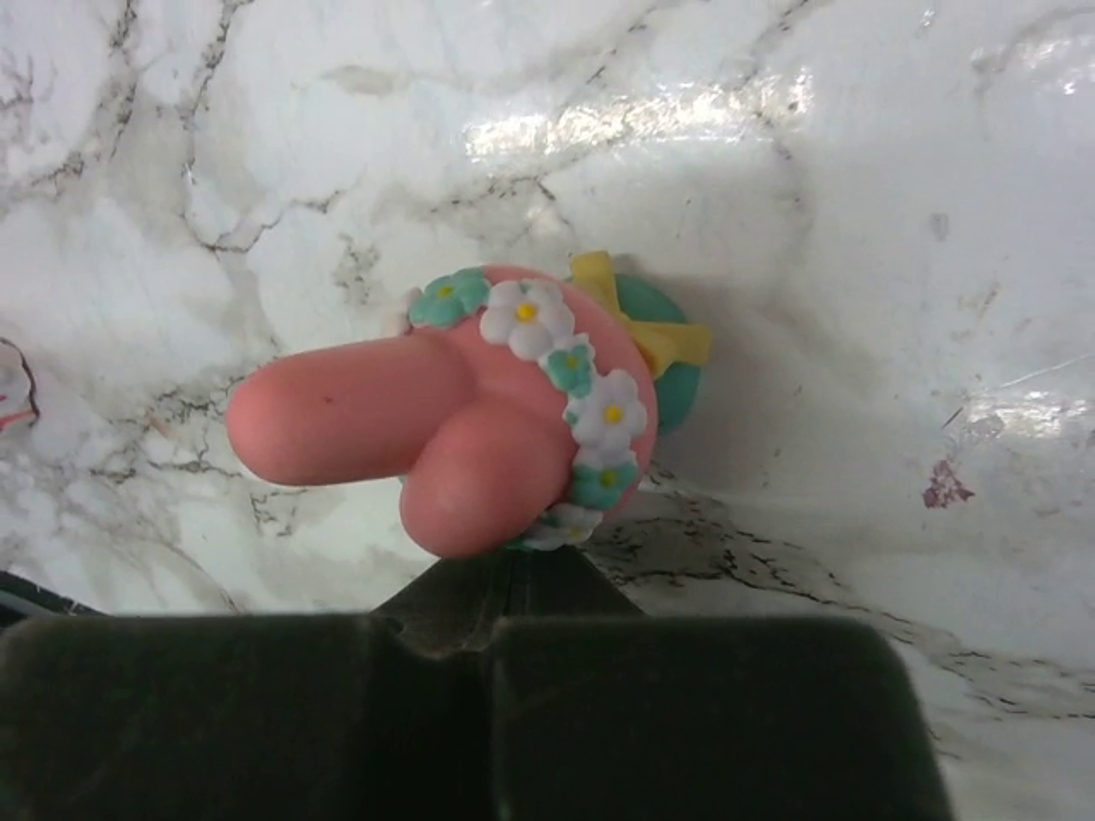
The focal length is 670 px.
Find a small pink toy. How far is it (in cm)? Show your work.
Location: (519, 389)
Edges: (456, 272), (487, 549)
Apparent span = sqrt((487 - 456)**2 + (549 - 272)**2) = 279 px
Real span ~ 3.7 cm
Depth = focal length * real span / apparent span = 670 * 3.7 / 279 = 8.9 cm
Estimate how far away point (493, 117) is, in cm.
13.2
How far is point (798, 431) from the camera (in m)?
0.121
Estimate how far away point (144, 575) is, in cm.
24.9
